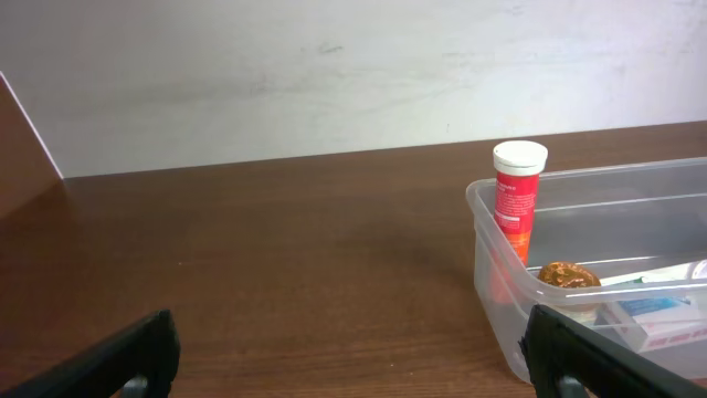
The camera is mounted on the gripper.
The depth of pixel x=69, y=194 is 589 millimetres.
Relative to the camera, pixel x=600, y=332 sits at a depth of 224 millimetres.
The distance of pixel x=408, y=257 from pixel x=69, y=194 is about 576 millimetres.
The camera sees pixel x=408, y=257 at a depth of 373 millimetres.
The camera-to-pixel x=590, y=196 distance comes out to 309 millimetres.
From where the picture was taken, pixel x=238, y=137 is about 616 millimetres away.
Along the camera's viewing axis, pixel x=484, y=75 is 565 millimetres out.
